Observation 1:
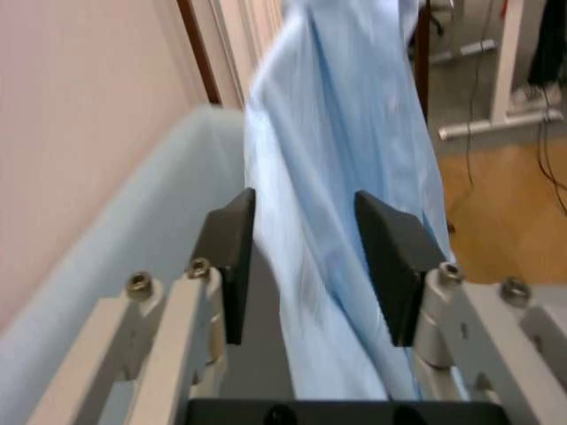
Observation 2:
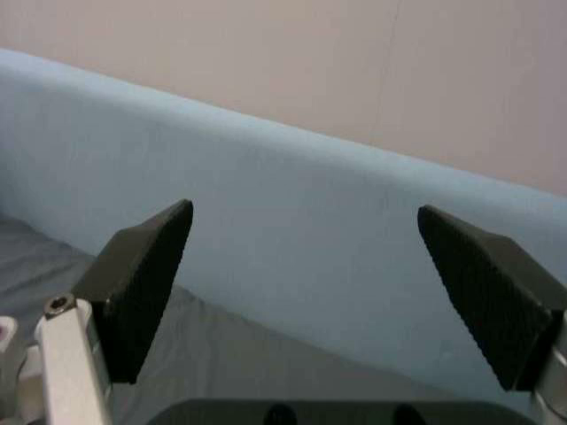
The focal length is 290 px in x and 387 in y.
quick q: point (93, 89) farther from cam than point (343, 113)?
No.
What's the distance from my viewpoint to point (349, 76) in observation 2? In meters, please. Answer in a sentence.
It's about 0.69 metres away.
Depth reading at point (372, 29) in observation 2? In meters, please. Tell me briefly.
Depth: 0.65 metres.
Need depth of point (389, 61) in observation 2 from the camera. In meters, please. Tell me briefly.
Estimated at 0.67 metres.
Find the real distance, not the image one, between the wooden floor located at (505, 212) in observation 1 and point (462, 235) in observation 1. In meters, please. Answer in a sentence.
It's about 0.21 metres.
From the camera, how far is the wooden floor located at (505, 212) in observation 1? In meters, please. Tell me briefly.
Looks like 1.24 metres.
